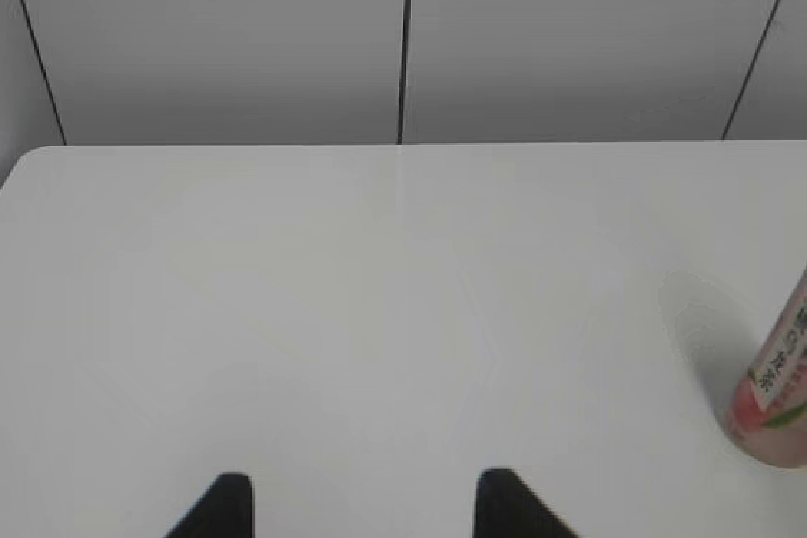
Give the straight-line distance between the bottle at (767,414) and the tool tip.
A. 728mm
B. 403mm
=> B. 403mm
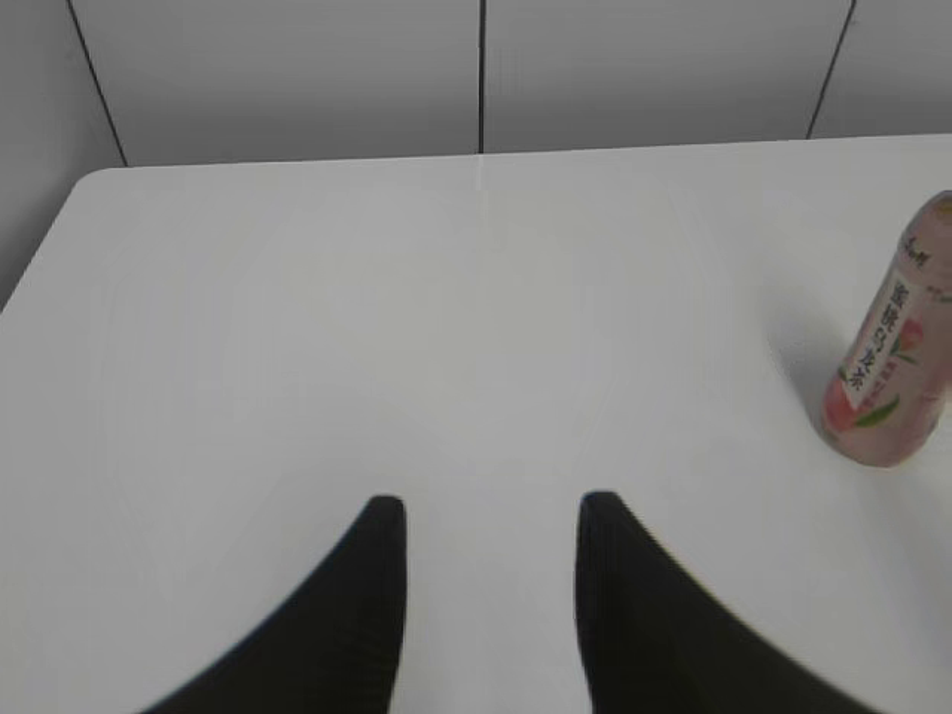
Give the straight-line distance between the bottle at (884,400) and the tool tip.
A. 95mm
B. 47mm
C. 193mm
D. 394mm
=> D. 394mm
